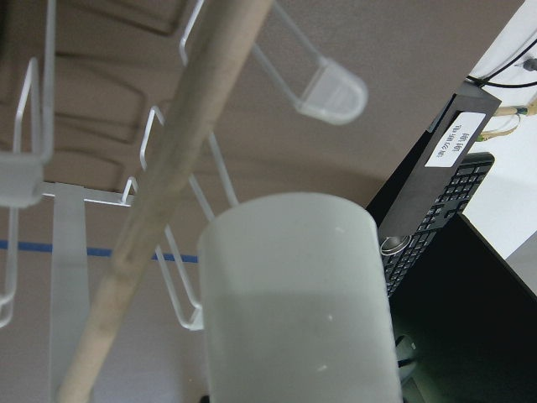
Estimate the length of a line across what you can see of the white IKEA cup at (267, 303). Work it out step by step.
Actual span ~ 6.0 cm
Opposite edges: (202, 309), (386, 294)
Span in the image = sqrt((386 - 202)**2 + (309 - 294)**2) = 185 px
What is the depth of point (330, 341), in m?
0.10
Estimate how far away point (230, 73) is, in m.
0.10
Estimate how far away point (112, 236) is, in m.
0.35
